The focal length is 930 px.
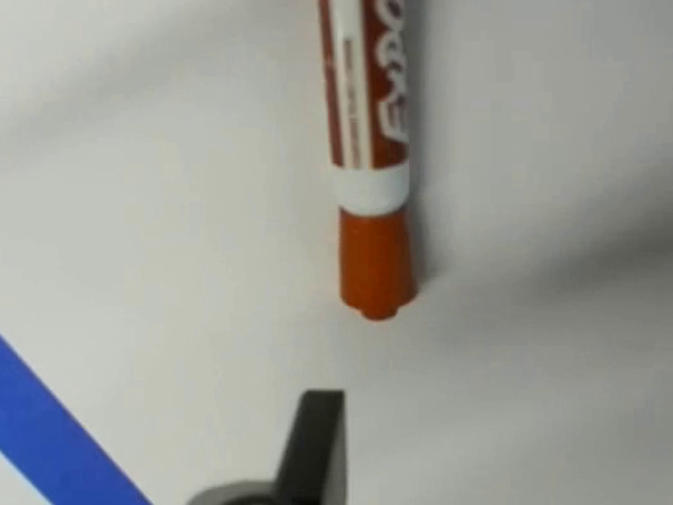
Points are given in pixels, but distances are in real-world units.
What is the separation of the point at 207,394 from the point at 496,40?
0.379 ft

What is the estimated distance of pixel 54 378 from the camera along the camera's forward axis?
244 mm

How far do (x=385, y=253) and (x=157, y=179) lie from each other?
5.5 cm

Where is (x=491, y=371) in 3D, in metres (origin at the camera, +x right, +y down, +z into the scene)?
(0.041, 0.031, 0.242)

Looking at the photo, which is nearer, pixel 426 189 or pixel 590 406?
pixel 426 189

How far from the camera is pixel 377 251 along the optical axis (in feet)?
0.718

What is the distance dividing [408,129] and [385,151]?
1.0 centimetres

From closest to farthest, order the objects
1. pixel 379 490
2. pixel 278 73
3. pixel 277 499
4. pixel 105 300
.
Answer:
1. pixel 277 499
2. pixel 278 73
3. pixel 105 300
4. pixel 379 490

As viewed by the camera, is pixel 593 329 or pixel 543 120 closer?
pixel 543 120

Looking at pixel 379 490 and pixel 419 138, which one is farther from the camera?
pixel 379 490

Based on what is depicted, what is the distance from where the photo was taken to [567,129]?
21.3 cm

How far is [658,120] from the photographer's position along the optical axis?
0.211 metres

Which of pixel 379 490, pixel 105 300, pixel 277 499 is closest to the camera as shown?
pixel 277 499

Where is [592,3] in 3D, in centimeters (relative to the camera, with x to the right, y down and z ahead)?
(5.5, -5.3, 20.1)

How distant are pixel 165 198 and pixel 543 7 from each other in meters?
0.095

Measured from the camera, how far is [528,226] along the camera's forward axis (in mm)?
223

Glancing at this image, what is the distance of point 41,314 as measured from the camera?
9.29 inches

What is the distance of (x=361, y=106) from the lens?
0.659ft

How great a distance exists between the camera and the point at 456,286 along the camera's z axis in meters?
0.231

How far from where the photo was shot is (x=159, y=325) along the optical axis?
0.237 metres

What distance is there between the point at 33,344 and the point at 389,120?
10.8 centimetres

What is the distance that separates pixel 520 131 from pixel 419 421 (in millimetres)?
84

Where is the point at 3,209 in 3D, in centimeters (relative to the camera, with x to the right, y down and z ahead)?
(-7.6, -0.9, 22.4)
